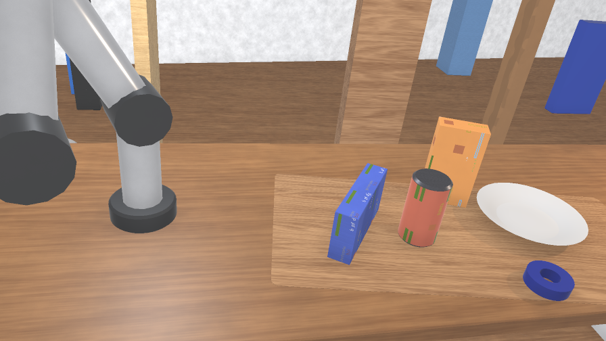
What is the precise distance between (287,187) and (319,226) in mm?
133

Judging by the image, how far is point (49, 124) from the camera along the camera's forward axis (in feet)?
1.54

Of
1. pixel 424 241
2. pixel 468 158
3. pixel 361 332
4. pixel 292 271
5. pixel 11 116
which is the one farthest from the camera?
pixel 468 158

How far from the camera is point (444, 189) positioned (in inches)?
29.62

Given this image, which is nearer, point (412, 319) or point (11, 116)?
point (11, 116)

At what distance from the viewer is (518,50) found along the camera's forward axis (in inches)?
89.79

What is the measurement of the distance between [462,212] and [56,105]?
72.1cm

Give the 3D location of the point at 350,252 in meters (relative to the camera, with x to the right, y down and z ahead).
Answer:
(0.074, 0.128, 0.741)

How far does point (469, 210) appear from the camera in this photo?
3.044 feet

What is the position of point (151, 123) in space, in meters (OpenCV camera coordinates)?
(-0.218, -0.068, 0.684)

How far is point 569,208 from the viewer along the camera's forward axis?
0.93 metres

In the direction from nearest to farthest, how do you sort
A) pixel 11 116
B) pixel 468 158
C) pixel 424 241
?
1. pixel 11 116
2. pixel 424 241
3. pixel 468 158

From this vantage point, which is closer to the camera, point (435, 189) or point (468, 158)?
point (435, 189)

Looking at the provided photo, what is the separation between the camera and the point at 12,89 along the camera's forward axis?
0.47 meters

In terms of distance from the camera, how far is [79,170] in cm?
90.3

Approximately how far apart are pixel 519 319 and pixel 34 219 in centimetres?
76.4

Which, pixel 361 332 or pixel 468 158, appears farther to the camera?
pixel 468 158

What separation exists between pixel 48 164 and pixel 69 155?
20mm

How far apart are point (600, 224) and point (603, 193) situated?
14.9 cm

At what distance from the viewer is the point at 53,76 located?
508 millimetres

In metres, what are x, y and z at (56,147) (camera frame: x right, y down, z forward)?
(-0.238, -0.022, 0.459)

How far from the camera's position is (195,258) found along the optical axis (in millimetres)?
730

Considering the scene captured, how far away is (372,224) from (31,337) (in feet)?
1.77
